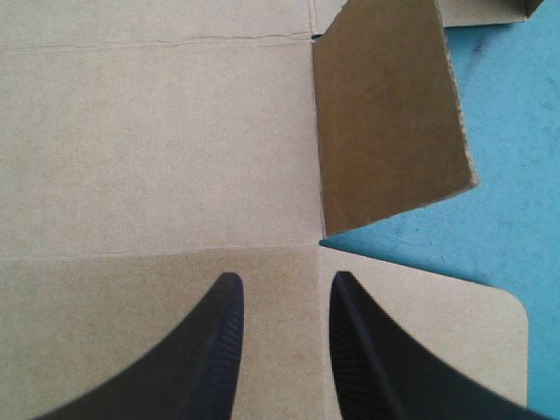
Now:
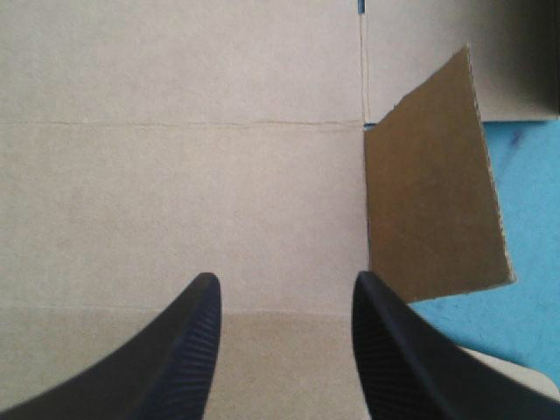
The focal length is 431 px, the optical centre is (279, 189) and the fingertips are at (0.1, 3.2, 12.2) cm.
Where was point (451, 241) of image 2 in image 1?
[407, 151]
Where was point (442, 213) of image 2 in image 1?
[396, 120]
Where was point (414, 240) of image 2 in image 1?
[367, 156]
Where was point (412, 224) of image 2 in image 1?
[364, 139]
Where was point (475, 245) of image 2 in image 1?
[432, 150]
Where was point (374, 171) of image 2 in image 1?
[323, 86]
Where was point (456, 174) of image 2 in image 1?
[411, 72]
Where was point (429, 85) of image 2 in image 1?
out of view
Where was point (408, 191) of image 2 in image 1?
[360, 102]
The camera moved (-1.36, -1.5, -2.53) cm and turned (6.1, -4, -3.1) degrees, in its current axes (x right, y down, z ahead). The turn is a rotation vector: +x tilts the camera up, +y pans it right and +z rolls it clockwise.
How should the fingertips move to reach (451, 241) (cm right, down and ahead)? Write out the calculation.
In image 1: (407, 151)
Lens distortion: small
Corrected for the turn = (407, 151) rotated by (-6.1, 4, 3.1) degrees = (441, 205)
Shift in y = 205 − 241 = -36 px
Pixels from centre = 205 − 189 = 16 px
Depth = (focal length × move down − pixels from centre × move ahead) ÷ shift = (431 × (-1.5) − 16 × (-2.53)) ÷ (-36) = (-646.5 − (-40.48)) ÷ (-36) = -606.02 ÷ (-36) = 16.8 cm
Right of the camera = (x − centre x) × depth ÷ focal length = (451 − 279) × 16.8 ÷ 431 = 6.7 cm
Down from the camera = (y − centre y) × depth ÷ focal length = (241 − 189) × 16.8 ÷ 431 = 2.0 cm
Offset = (right, down, depth) − fingertips = (6.7, 2.0, 16.8) − (0.1, 3.2, 12.2) = (6.6, -1.2, 4.6) cm
Would the fingertips close on that exact spot? no
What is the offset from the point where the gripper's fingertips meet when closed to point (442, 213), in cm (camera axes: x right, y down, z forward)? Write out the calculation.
In image 1: (396, 120)
Lens distortion: small
Corrected for the turn = (396, 120) rotated by (-6.1, 4, 3.1) degrees = (430, 173)
Shift in y = 173 − 213 = -40 px
Pixels from centre = 173 − 189 = -16 px
Depth = (focal length × move down − pixels from centre × move ahead) ÷ shift = (431 × (-1.5) − (-16) × (-2.53)) ÷ (-40) = (-646.5 − 40.48) ÷ (-40) = -686.98 ÷ (-40) = 17.2 cm
Right of the camera = (x − centre x) × depth ÷ focal length = (442 − 279) × 17.2 ÷ 431 = 6.5 cm
Down from the camera = (y − centre y) × depth ÷ focal length = (213 − 189) × 17.2 ÷ 431 = 1.0 cm
Offset = (right, down, depth) − fingertips = (6.5, 1.0, 17.2) − (0.1, 3.2, 12.2) = (6.4, -2.2, 5.0) cm
Would the fingertips close on that exact spot? no
